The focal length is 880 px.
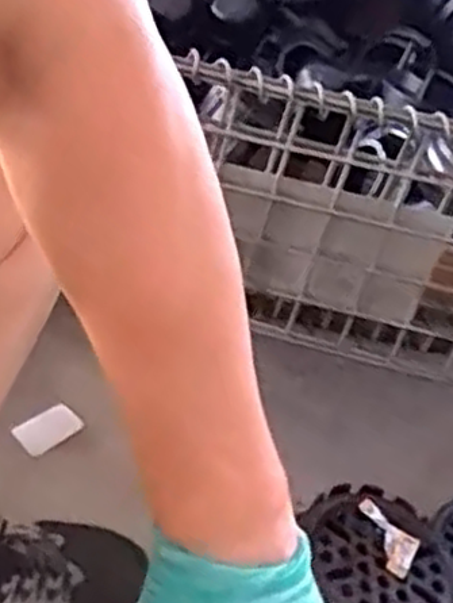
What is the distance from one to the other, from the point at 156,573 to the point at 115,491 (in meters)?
0.473

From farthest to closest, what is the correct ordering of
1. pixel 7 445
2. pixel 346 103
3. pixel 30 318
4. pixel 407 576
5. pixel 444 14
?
1. pixel 444 14
2. pixel 7 445
3. pixel 407 576
4. pixel 346 103
5. pixel 30 318

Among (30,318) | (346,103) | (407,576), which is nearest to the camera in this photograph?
(30,318)

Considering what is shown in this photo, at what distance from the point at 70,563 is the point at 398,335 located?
14.81 inches

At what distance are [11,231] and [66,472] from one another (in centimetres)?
42.5

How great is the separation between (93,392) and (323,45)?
49.6 cm

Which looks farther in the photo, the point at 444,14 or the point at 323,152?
the point at 444,14

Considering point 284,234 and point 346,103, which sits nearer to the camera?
point 346,103

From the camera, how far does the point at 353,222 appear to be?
73.4 centimetres

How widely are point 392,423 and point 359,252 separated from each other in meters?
0.299

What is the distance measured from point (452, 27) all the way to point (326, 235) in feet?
1.535

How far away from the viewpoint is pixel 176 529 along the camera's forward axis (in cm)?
40.0

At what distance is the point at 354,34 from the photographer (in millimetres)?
1042

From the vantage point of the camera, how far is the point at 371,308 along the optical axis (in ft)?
2.604

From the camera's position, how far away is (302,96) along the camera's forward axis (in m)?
0.668

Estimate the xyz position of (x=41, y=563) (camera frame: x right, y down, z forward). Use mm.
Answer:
(-150, 211, 715)

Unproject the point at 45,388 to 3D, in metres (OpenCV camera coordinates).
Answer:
(-0.190, 0.091, 0.916)

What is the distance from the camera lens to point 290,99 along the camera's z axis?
2.200ft

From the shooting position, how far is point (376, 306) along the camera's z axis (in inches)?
31.16

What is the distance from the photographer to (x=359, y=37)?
1.042 meters

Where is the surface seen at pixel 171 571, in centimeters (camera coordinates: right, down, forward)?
(-2.6, 12.2, 40.6)

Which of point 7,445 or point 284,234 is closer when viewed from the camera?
point 284,234

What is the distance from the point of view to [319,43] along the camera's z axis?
1055mm
